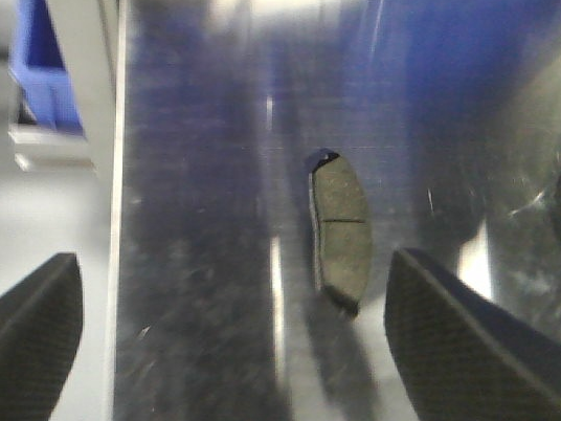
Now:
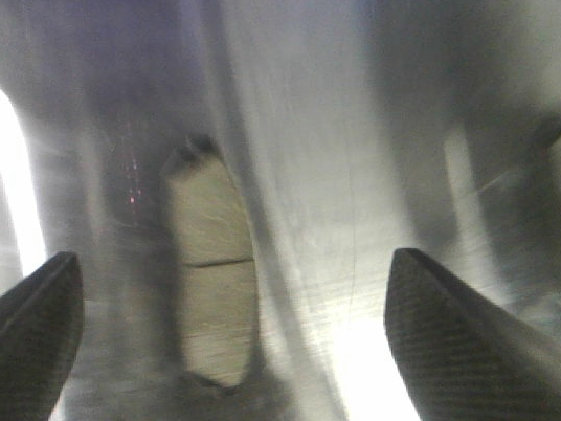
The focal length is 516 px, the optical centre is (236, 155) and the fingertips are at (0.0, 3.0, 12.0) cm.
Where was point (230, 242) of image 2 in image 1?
[352, 208]
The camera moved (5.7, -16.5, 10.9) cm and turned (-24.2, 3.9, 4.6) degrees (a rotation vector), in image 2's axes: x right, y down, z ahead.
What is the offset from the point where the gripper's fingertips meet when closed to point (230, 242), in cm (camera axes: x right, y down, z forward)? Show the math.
Same point in image 1: (352, 208)
Lens distortion: small
With the camera's turn undone = (352, 208) rotated by (24.2, -3.9, -4.6) degrees = (315, -24)
Disparity in y = -24 - 242 = -266 px
Pixels from centre = -24 - 155 = -179 px
Depth = (focal length * move down - pixels from centre * move ahead) / disparity = (516 * (-16.5) - (-179) * 10.9) / (-266) = (-8514 - (-1951.1)) / (-266) = -6562.9 / (-266) = 24.7 cm
Right of the camera = (x - centre x) * depth / focal length = (230 - 236) * 24.7 / 516 = -0.3 cm
Down from the camera = (y - centre y) * depth / focal length = (242 - 155) * 24.7 / 516 = 4.2 cm
From the fingertips = (right, down, depth) - fingertips = (-0.3, 4.2, 24.7) - (0.0, 3.0, 12.0) = (-0.3, 1.2, 12.7) cm
Would closing now pinch that exact spot? no
